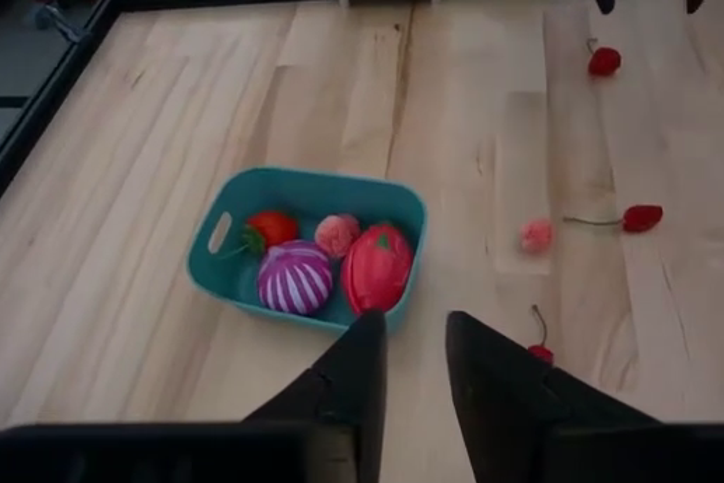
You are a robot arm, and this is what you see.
> side-to-side offset of the large red fruit at (376, 270) from fingertips
1.0 centimetres left
> Lateral offset direction of the purple striped ball relative to the TCP: left or right?
Left
> what is distance of the purple striped ball to the camera
~30.8 centimetres
